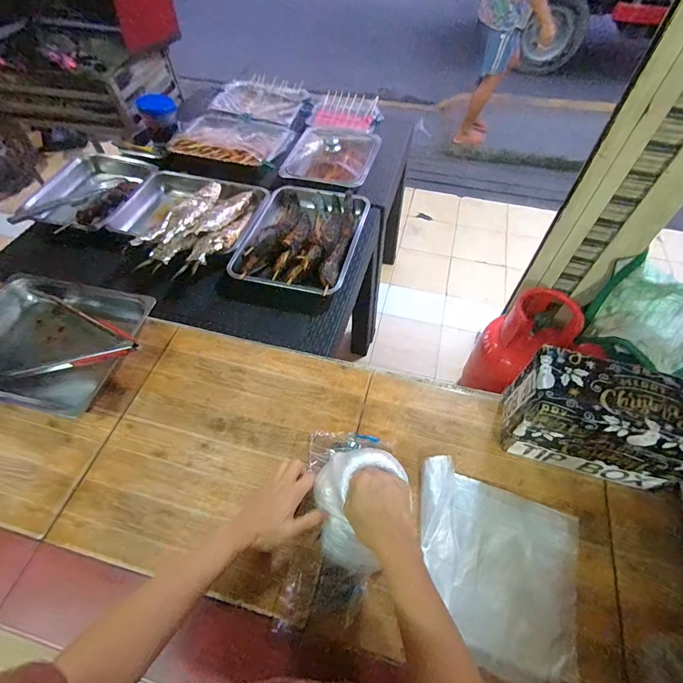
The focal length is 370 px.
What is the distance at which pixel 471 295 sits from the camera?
2072mm

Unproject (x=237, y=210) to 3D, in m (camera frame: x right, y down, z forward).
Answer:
(-0.292, -0.371, 1.053)

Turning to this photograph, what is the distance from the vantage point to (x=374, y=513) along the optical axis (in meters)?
0.438

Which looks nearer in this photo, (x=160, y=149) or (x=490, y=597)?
(x=490, y=597)

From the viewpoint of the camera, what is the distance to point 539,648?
48.5 centimetres

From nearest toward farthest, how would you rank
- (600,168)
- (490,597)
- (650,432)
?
(650,432), (490,597), (600,168)

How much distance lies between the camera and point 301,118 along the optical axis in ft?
4.744

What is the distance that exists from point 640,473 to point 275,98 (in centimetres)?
177.5

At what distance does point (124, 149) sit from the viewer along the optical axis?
1.364 metres

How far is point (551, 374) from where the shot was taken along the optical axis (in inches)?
19.86

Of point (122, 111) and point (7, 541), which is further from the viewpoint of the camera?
point (122, 111)

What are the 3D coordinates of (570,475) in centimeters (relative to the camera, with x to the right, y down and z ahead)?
(37.1, 21.5, 59.4)

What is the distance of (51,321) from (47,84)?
154.0cm

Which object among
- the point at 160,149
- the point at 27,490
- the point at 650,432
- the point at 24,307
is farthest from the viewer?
the point at 160,149

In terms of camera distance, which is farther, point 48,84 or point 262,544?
point 48,84

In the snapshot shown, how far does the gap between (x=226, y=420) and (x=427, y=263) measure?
201.4cm

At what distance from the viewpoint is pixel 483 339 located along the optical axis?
1344mm

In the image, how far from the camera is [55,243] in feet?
3.364

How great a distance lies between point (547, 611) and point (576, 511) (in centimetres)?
14.8

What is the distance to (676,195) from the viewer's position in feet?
3.277

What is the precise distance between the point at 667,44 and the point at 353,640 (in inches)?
48.81

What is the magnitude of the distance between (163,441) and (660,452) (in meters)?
0.730

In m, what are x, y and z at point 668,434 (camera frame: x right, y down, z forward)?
(0.412, 0.117, 0.461)
